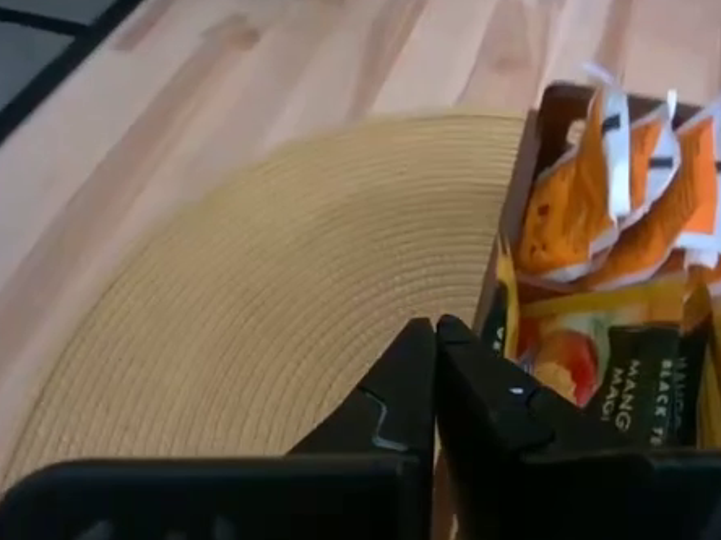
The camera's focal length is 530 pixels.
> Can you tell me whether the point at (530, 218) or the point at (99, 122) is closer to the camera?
The point at (530, 218)
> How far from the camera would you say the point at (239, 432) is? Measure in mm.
207 millimetres
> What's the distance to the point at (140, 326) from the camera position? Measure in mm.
235 millimetres
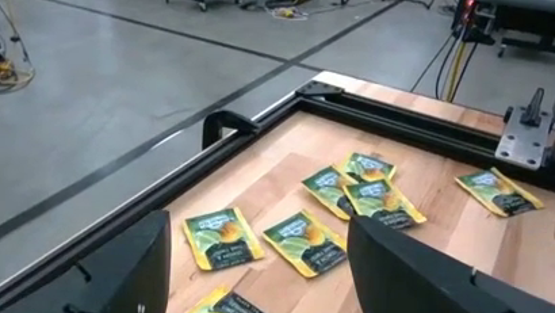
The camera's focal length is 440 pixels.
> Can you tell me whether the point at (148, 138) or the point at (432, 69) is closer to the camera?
The point at (148, 138)
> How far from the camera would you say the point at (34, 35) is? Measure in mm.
3469 millimetres
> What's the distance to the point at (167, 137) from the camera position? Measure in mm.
2264 millimetres
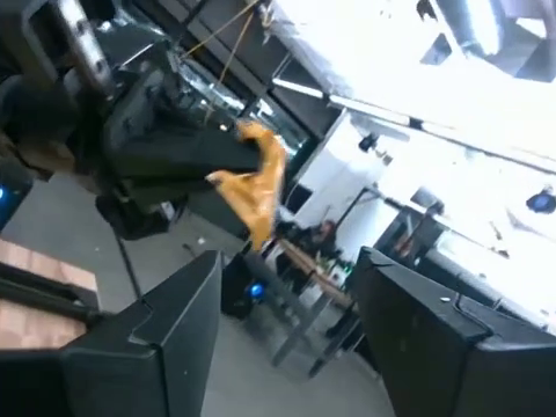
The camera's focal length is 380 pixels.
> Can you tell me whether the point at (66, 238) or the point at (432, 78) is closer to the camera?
The point at (66, 238)
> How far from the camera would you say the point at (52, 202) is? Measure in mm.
3177 millimetres
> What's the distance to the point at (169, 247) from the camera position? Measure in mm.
4239 millimetres
